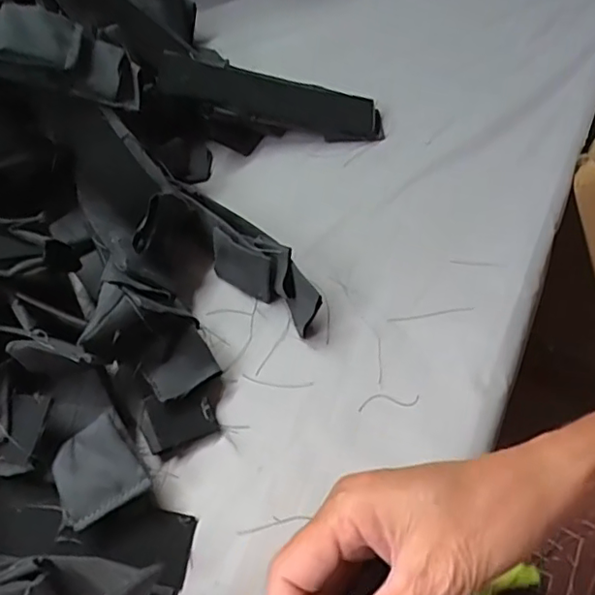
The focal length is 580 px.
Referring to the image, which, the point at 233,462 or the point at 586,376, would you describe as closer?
the point at 233,462

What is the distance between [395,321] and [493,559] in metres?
0.207

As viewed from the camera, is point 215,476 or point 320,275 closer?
point 215,476

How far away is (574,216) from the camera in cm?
48.9

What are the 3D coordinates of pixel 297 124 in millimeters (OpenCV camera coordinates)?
(0, -150, 506)

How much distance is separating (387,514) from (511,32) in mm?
512

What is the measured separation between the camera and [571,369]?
1.973 feet

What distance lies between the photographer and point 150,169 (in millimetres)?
416

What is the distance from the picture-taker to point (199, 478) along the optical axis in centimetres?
35.1

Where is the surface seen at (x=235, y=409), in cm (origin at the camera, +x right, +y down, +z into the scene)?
(-4.0, 7.2, 37.7)

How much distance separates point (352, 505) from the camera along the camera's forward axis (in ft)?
0.767

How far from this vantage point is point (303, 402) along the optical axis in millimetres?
378

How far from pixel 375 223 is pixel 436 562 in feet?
0.961

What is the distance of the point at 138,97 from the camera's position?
423 mm

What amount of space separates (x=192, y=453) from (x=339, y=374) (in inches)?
4.21

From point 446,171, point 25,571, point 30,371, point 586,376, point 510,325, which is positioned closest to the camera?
point 25,571

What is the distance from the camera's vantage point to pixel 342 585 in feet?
0.813

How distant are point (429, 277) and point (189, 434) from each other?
7.92 inches

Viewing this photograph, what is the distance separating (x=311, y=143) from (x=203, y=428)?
0.272 metres

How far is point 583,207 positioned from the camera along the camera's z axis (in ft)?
1.563

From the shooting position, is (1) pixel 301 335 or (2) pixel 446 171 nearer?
(1) pixel 301 335

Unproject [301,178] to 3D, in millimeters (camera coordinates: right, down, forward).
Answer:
(4, -99, 485)

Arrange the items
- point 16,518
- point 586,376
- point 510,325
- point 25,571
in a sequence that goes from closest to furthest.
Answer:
point 25,571 < point 16,518 < point 510,325 < point 586,376
